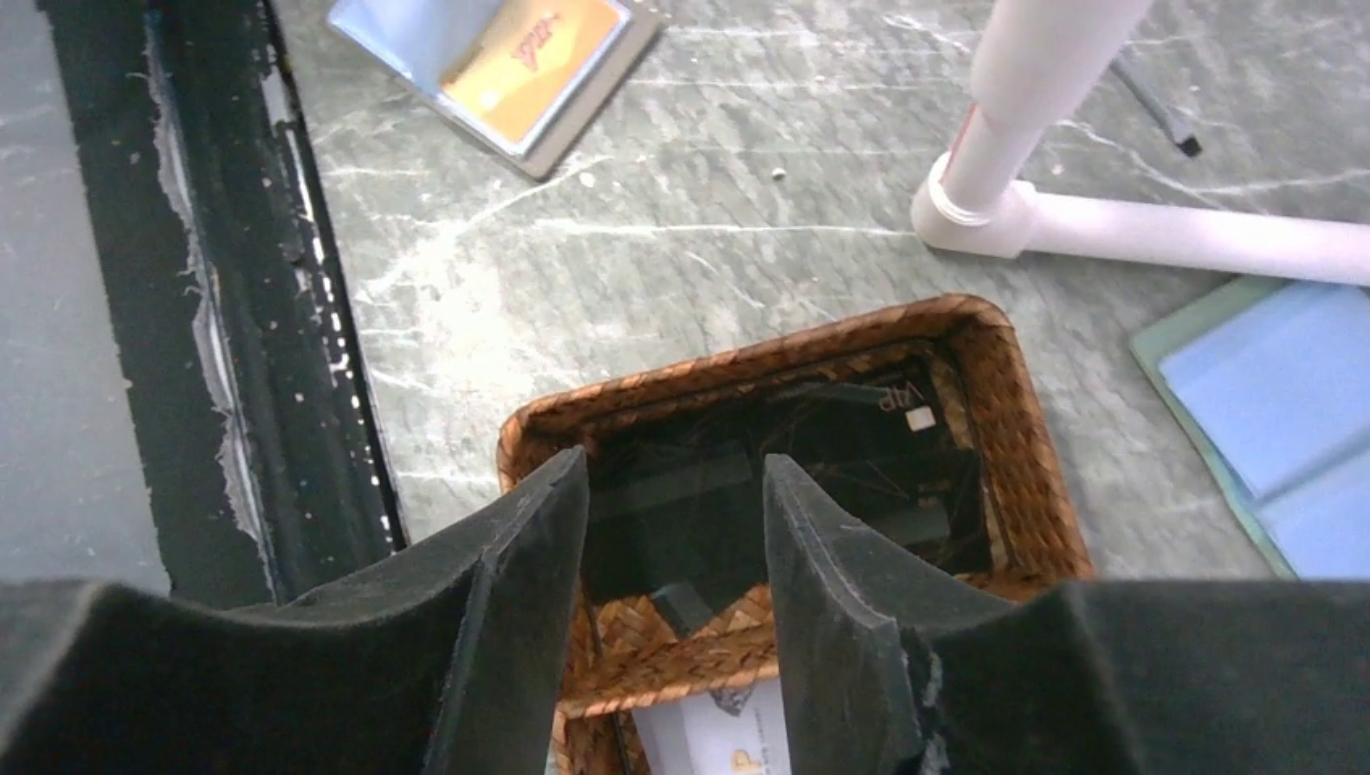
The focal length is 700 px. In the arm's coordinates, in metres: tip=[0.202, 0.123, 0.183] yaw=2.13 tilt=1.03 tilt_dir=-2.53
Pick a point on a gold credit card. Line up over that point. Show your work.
Gold credit card: at (545, 41)
Spot straight below the gripper: (722, 485)
Offset right in the image: about -0.089 m
Offset up in the image: about 0.223 m
Image right, in the arm's axes = (cos(yaw), sin(yaw)) = (cos(2.13), sin(2.13)) = (-0.531, 0.848)
Image up, in the arm's axes = (-sin(yaw), cos(yaw)) = (-0.848, -0.531)
Move = offset right * image right + offset up * image up = -0.089 * (-0.531, 0.848) + 0.223 * (-0.848, -0.531) = (-0.142, -0.194) m
New position = tip + move = (0.202, 0.123) + (-0.142, -0.194) = (0.060, -0.071) m
Length of the move = sqrt((-0.142)^2 + (-0.194)^2) = 0.240 m
Already lined up (within 0.02 m)? 0.240 >= 0.02, so no
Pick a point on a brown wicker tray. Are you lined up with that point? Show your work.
Brown wicker tray: at (701, 666)
Spot straight below the gripper: (722, 485)
Offset right in the image: about -0.005 m
Offset up in the image: about -0.066 m
Image right, in the arm's axes = (cos(yaw), sin(yaw)) = (cos(2.13), sin(2.13)) = (-0.531, 0.848)
Image up, in the arm's axes = (-sin(yaw), cos(yaw)) = (-0.848, -0.531)
Move = offset right * image right + offset up * image up = -0.005 * (-0.531, 0.848) + (-0.066) * (-0.848, -0.531) = (0.059, 0.031) m
New position = tip + move = (0.202, 0.123) + (0.059, 0.031) = (0.261, 0.154) m
Length of the move = sqrt(0.059^2 + 0.031^2) = 0.067 m
Lined up (within 0.02 m)? 0.067 >= 0.02, so no
